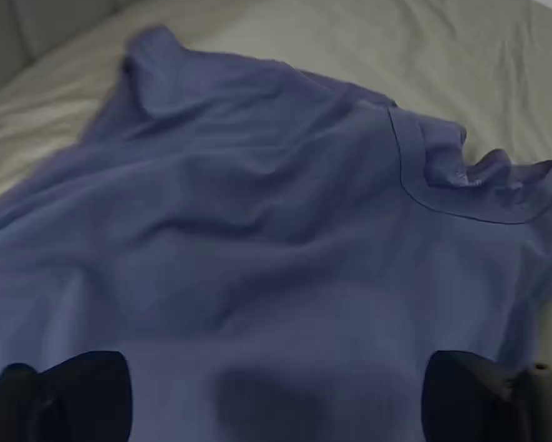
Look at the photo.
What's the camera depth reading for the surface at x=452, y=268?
18.7 cm.
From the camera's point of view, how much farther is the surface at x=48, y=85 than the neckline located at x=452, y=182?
8.3 cm.
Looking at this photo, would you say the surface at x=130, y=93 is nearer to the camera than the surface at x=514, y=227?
No.
